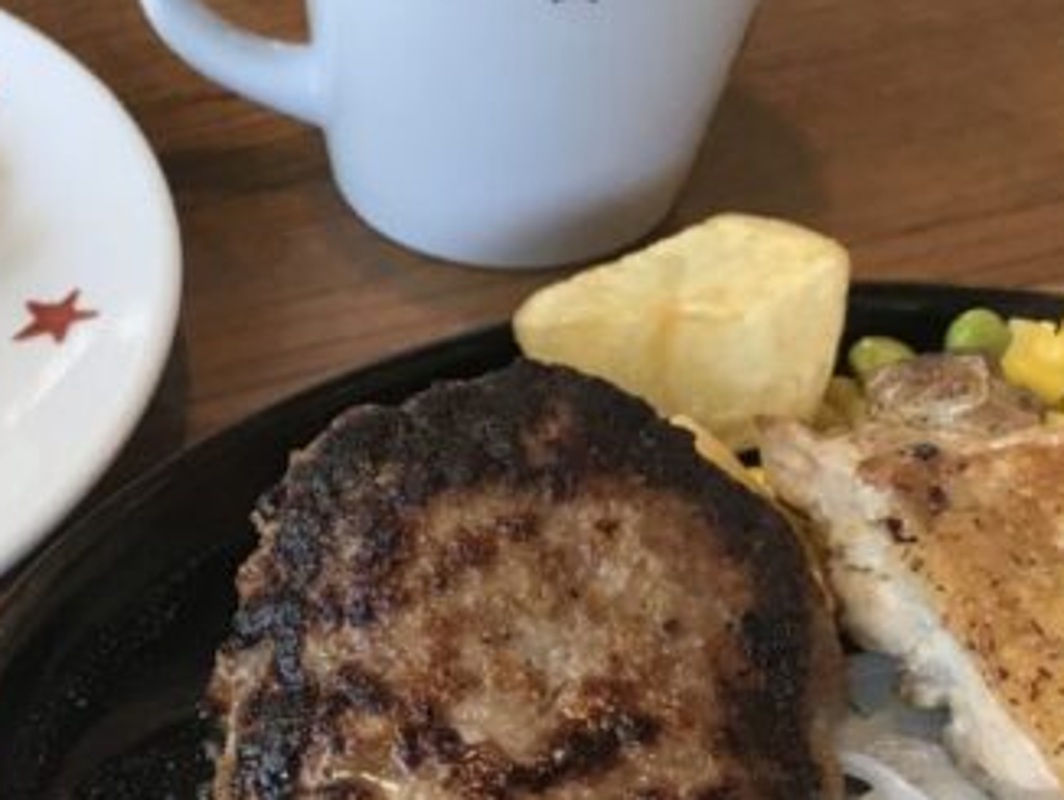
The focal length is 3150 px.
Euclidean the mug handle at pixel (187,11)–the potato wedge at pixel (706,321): 122 millimetres.
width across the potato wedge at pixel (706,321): 33 millimetres.
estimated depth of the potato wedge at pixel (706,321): 497 millimetres.
